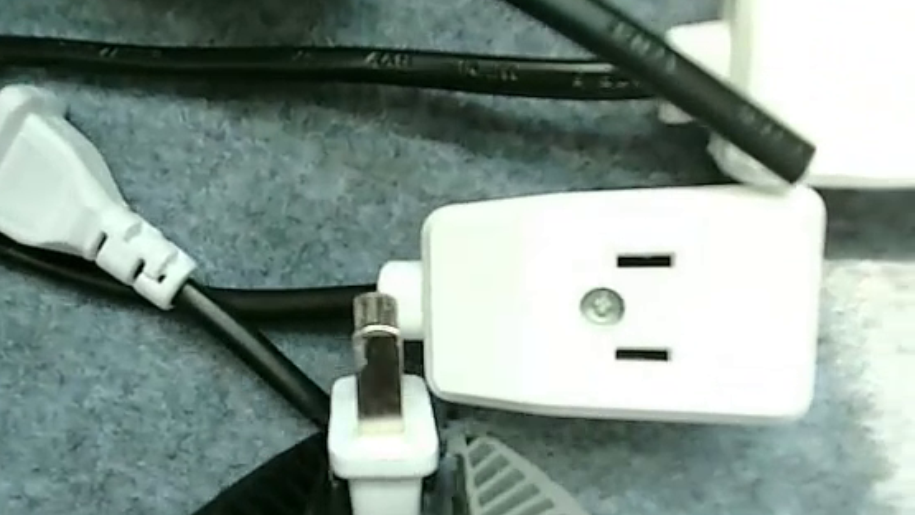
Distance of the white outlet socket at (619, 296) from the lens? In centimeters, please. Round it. ~10 centimeters.
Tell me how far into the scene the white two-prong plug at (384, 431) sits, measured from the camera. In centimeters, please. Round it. ~11 centimeters.
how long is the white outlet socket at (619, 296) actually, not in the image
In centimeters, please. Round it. ~5 centimeters.
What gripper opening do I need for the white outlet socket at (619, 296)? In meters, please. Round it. ~0.03 meters.
